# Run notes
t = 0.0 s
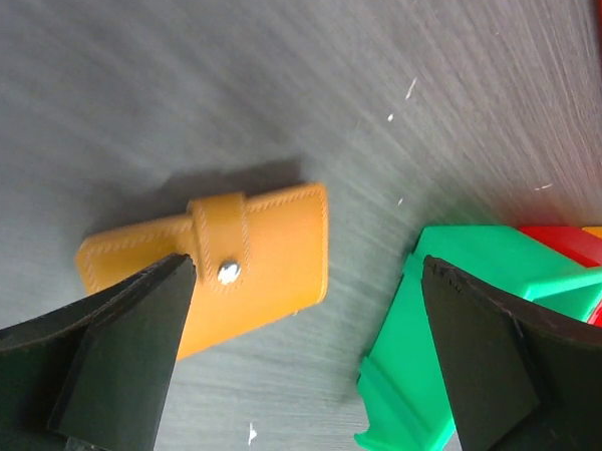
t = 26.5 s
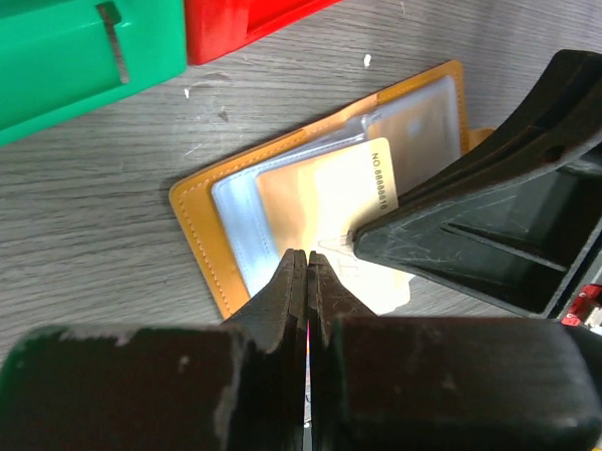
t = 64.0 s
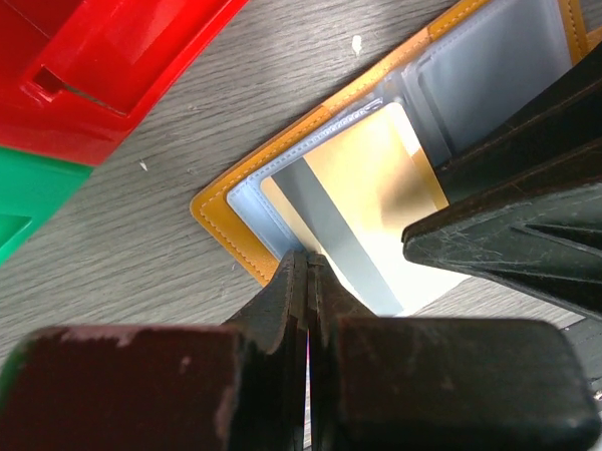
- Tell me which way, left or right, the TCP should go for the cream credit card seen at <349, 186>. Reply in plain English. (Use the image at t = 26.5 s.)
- With respect to the fingers, the cream credit card seen at <349, 186> is located on the right.
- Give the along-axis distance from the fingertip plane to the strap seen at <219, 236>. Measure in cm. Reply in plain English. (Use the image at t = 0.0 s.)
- Measured along the approach axis, the fingertips are short of the strap seen at <219, 236> by 1.3 cm.
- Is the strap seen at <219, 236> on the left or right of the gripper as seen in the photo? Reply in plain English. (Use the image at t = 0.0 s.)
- To reach the strap seen at <219, 236>, the hand has to go left.
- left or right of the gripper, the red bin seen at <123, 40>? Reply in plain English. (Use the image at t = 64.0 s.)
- Relative to my fingers, the red bin seen at <123, 40> is on my left.
